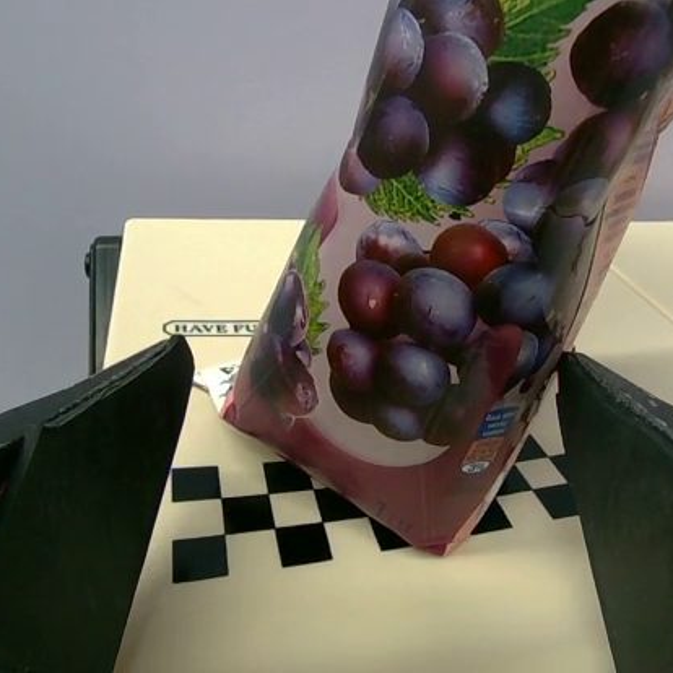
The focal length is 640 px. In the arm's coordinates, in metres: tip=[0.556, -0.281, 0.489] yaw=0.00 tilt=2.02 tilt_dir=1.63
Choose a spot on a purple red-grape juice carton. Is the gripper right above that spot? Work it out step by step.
Purple red-grape juice carton: pixel (556, 21)
Spot straight below the gripper: (353, 502)
Error right in the image ~ 0.020 m
Error up in the image ~ -0.022 m (measured parallel to the ground, though from here the point appears above the landing spot)
Image right, in the arm's axes = (cos(yaw), sin(yaw)) = (cos(0.00), sin(0.00)) = (1.000, 0.000)
Image up, in the arm's axes = (-sin(yaw), cos(yaw)) = (0.000, 1.000)
Move = error right * image right + error up * image up = 0.020 * (1.000, 0.000) + (-0.022) * (0.000, 1.000) = (0.020, -0.022) m
Target = tip + move = (0.556, -0.281) + (0.020, -0.022) = (0.576, -0.303) m
Length of the move = sqrt(0.020**2 + (-0.022)**2) = 0.030 m
Lined up (within 0.02 m)? 0.030 >= 0.02, so no
